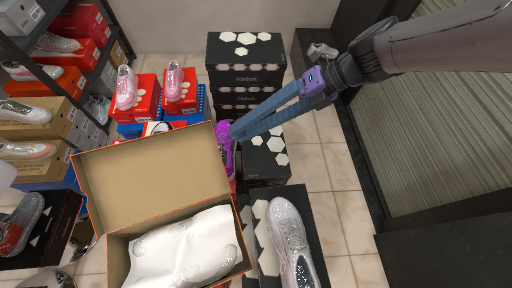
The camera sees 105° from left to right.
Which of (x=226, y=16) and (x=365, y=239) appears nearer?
(x=365, y=239)

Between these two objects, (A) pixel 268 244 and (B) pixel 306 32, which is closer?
(A) pixel 268 244

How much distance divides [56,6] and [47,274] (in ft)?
4.926

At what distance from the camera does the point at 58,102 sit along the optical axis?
3.688 ft

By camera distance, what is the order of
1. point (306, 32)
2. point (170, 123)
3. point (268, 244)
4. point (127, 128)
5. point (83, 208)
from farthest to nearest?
point (306, 32)
point (83, 208)
point (127, 128)
point (170, 123)
point (268, 244)

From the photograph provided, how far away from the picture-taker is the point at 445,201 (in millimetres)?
960

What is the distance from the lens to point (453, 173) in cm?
92.1

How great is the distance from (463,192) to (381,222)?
0.544 m

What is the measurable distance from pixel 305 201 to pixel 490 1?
0.653 meters

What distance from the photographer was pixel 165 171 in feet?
1.846

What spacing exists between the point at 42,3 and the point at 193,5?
95.7 centimetres

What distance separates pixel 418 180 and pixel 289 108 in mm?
1035

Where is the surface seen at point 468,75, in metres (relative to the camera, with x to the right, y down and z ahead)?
(0.909, -0.293, 0.851)

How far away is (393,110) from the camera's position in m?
1.273

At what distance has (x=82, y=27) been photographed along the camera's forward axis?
1437mm

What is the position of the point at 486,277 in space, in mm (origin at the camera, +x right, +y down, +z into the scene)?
(805, 466, 694)

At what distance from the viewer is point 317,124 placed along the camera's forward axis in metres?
1.721

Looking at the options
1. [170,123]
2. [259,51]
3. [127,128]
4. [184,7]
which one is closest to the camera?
[259,51]

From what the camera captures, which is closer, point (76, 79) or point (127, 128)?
point (127, 128)

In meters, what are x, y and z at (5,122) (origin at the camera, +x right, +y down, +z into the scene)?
(-1.313, -0.113, 1.042)

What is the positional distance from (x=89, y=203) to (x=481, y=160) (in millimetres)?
1379

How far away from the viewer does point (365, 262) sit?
1219mm

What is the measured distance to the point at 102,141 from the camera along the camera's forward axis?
1451 mm
